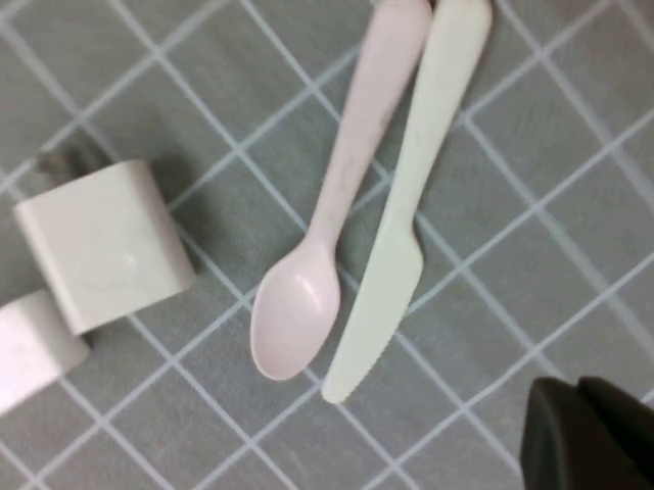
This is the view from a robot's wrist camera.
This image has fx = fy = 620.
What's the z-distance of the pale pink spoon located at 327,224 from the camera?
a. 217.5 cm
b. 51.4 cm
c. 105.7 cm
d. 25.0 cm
d
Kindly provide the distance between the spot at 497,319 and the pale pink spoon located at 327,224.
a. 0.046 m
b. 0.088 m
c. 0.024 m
b
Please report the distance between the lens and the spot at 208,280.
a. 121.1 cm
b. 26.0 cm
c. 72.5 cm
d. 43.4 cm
b
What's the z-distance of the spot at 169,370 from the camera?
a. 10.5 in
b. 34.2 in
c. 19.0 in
a
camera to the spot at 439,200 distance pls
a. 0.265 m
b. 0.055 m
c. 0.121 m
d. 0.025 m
a
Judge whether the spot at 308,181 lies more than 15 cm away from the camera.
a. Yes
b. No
a
